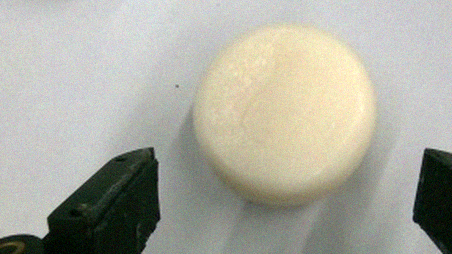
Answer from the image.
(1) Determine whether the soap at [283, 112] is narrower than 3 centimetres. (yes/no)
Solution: No.
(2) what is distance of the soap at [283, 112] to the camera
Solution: Roughly 11.4 centimetres.
